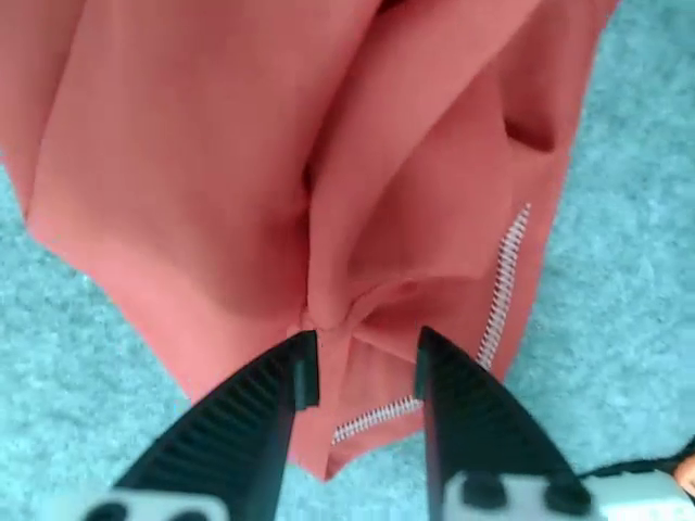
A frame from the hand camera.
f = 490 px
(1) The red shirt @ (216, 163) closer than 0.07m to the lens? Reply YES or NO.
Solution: NO.
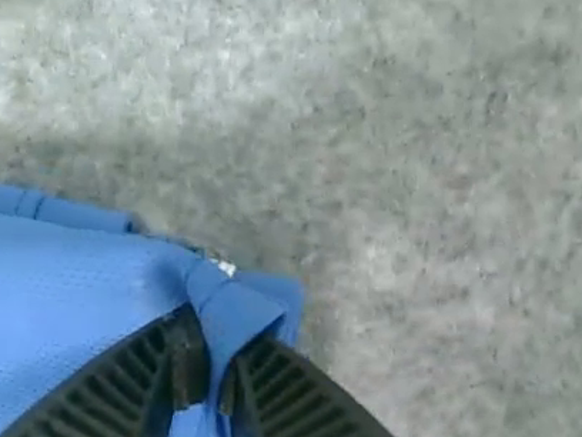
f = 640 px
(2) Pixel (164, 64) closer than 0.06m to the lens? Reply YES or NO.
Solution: NO.
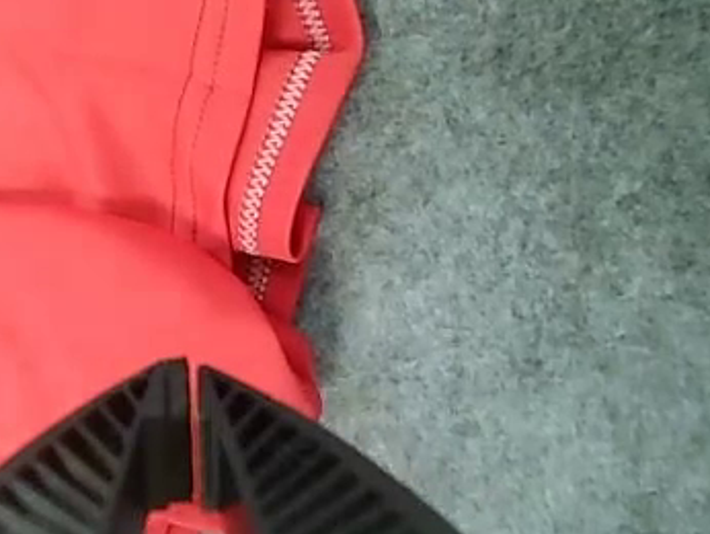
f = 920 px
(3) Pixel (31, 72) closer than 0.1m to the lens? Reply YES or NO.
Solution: NO.
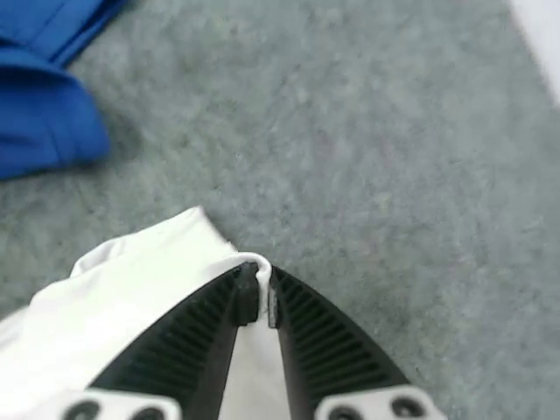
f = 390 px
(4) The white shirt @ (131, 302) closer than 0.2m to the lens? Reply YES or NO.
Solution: YES.
